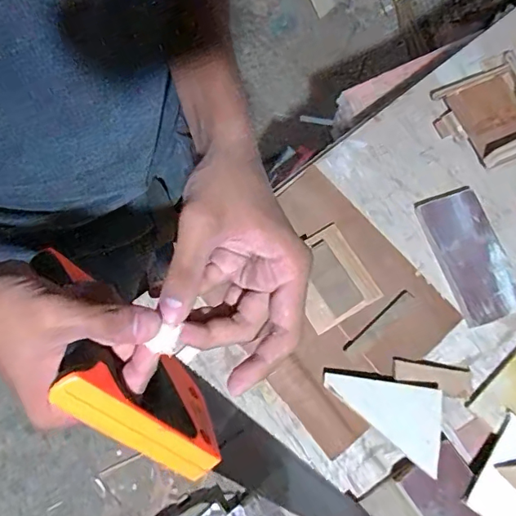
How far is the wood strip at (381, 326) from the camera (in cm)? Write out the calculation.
Edges: (348, 356), (412, 295)
Actual size ≈ 12.9 cm
Apparent size = √((412 − 348)² + (356 − 295)²) = 88 px
Focal length ≈ 470 px
Distance from the camera = focal length × actual size / apparent size = 470 × 12.9 / 88 = 68.9 cm
